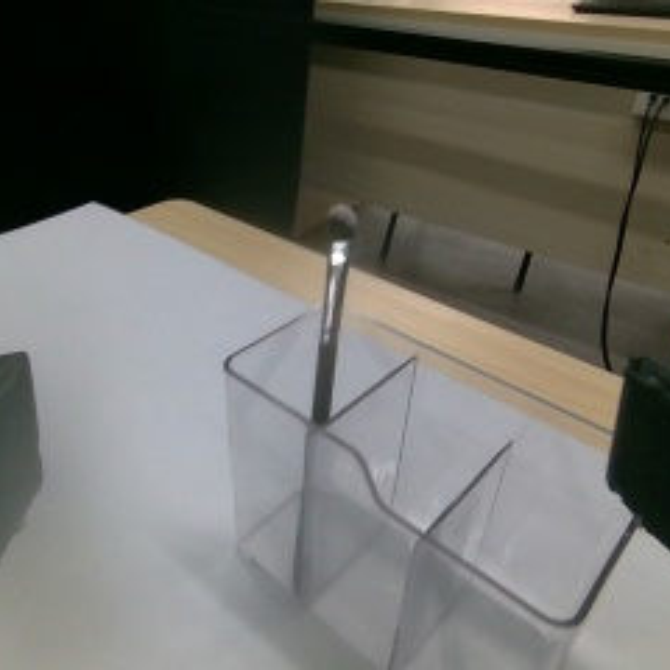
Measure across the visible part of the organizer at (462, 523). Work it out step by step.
Real size ≈ 11.2 cm
Edge pixels: (339, 636), (467, 366)
Size in pixels = sqrt((467 - 339)^2 + (636 - 366)^2) = 299 px
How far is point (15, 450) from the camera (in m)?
0.081
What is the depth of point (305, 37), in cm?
117.4
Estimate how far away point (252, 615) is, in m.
0.240
